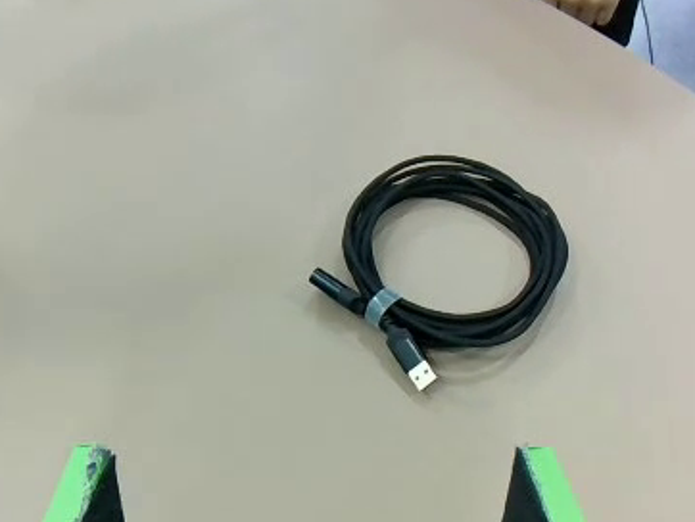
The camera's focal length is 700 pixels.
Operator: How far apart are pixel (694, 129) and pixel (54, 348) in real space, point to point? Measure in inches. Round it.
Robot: 19in or so.
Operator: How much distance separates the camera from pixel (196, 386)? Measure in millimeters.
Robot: It's 374mm away.
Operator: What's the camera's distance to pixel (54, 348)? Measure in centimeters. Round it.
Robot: Around 39cm.
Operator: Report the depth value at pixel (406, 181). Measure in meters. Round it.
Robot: Close to 0.44m.
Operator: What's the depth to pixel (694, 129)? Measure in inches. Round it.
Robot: 19in from the camera.
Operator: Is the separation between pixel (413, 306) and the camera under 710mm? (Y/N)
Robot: Y
